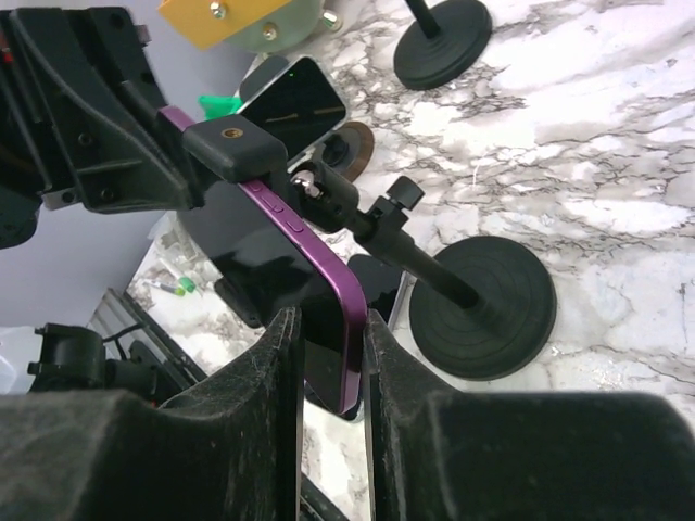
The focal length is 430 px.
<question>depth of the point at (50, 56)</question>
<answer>0.198m</answer>
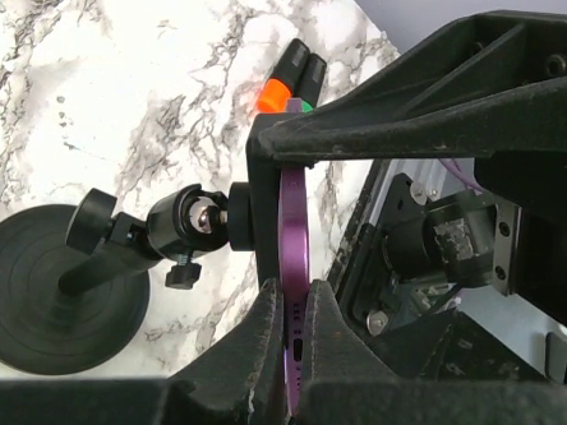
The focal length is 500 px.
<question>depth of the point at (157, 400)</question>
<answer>0.038m</answer>
